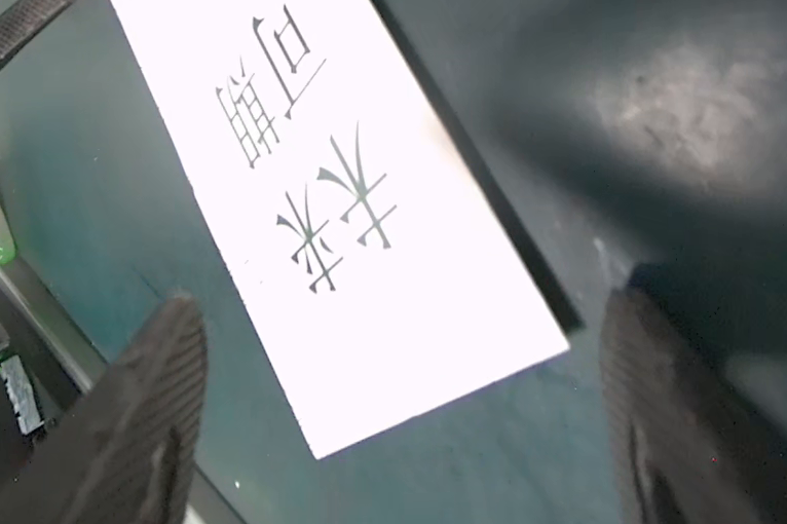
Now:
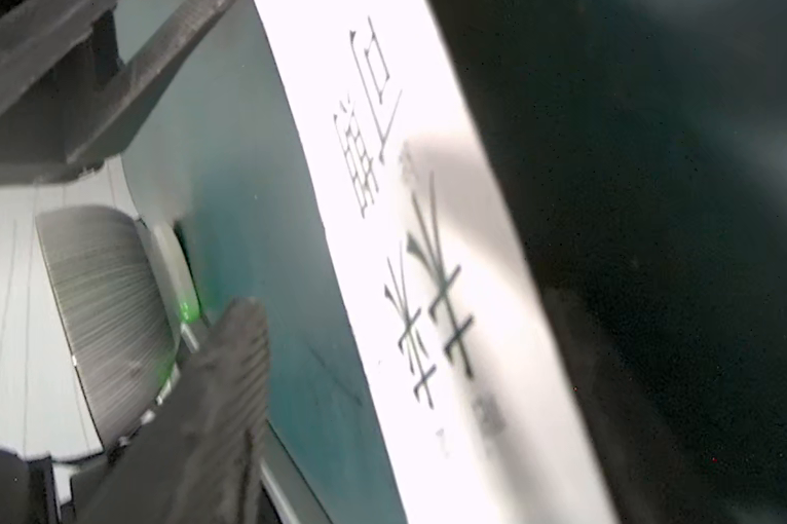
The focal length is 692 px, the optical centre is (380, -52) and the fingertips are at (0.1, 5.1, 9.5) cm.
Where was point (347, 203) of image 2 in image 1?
[232, 158]
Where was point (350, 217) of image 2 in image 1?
[235, 169]
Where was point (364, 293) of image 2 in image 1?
[245, 225]
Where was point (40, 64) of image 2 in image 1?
out of view
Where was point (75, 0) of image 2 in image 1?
out of view
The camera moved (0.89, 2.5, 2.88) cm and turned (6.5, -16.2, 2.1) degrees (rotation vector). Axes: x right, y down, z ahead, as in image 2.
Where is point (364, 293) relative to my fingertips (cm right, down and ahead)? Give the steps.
Match in image 1: (245, 225)
Lens distortion: small, but non-square pixels can throw off triangulation
Depth by eye ≈ 13.4 cm
Right of the camera ≈ -0.3 cm
Down from the camera ≈ 6.2 cm
From the fingertips = (right, down, depth) - fingertips = (-0.3, 6.2, 13.4) - (0.1, 5.1, 9.5) = (-0.4, 1.1, 3.9) cm
Between the fingers? no
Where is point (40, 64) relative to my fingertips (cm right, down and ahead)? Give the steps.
Match in image 1: out of view, so can't triangulate
Depth by eye ≈ 15.2 cm
Right of the camera ≈ -7.5 cm
Down from the camera ≈ 2.4 cm
From the fingertips = (right, down, depth) - fingertips = (-7.5, 2.4, 15.2) - (0.1, 5.1, 9.5) = (-7.6, -2.7, 5.7) cm
Between the fingers? no
